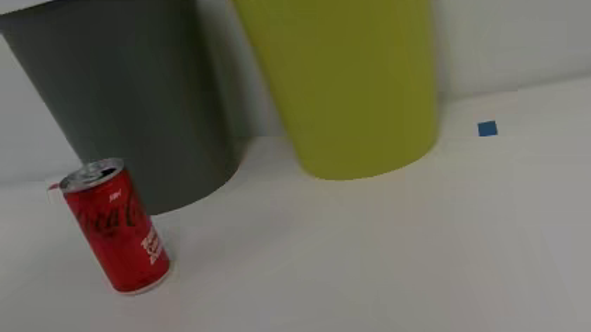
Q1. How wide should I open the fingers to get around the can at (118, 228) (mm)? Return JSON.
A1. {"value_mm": 50}

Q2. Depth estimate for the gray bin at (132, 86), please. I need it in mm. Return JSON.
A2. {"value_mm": 519}

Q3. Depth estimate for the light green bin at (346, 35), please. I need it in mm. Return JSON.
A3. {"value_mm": 475}

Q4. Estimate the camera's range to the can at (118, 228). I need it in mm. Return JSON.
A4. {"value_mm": 431}

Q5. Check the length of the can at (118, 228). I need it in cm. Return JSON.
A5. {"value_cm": 11.1}

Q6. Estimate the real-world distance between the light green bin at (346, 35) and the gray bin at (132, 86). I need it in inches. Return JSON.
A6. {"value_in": 8.2}

